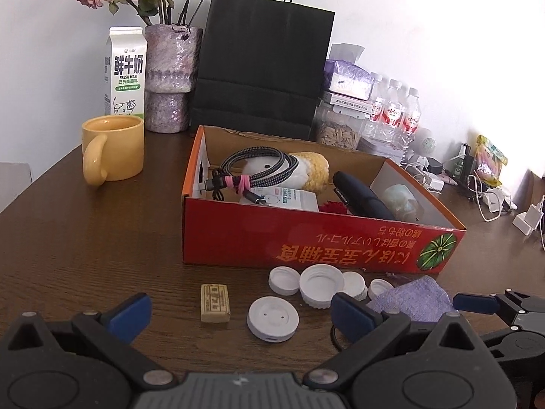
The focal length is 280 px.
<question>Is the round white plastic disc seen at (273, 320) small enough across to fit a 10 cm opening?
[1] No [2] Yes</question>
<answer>2</answer>
